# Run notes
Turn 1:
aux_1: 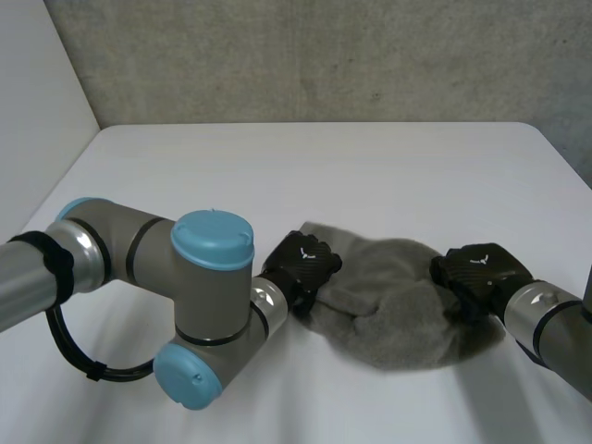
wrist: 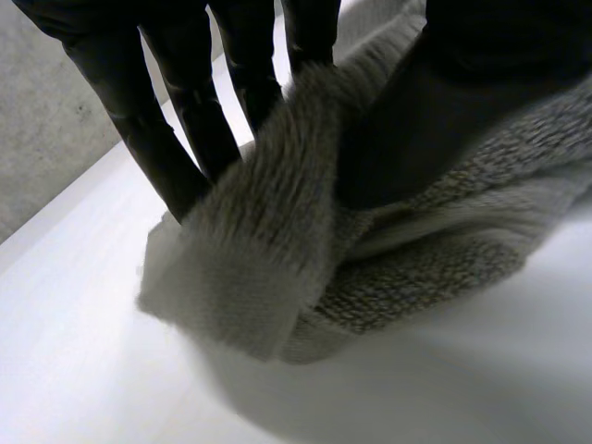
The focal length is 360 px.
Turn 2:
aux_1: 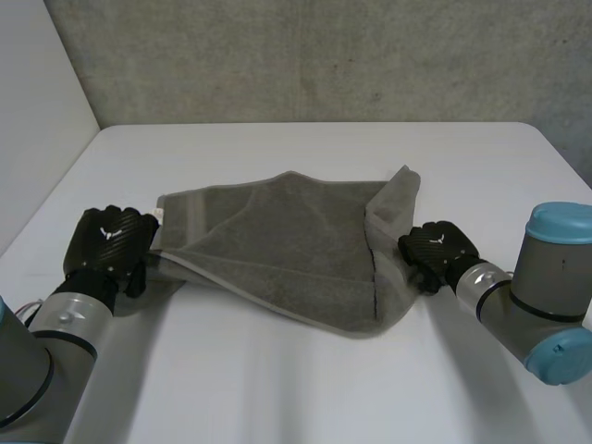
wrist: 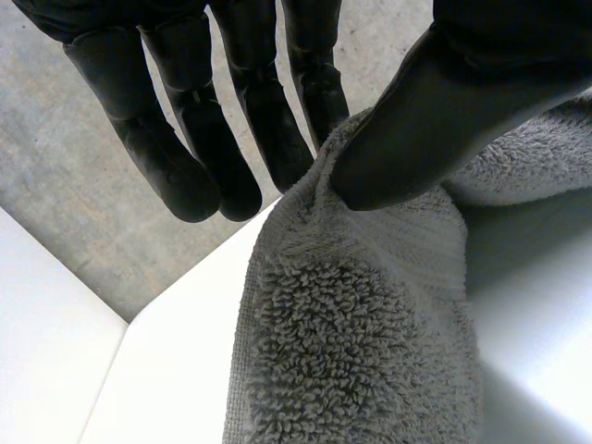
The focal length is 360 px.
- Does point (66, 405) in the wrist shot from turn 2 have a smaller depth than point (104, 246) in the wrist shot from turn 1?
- No
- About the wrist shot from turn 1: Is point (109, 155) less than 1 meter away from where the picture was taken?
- Yes
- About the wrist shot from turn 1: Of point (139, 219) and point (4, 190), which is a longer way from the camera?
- Point (4, 190)
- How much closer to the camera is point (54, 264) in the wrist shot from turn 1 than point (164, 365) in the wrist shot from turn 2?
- 0.092 meters
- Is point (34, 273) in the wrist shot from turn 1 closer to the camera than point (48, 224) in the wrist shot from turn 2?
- Yes
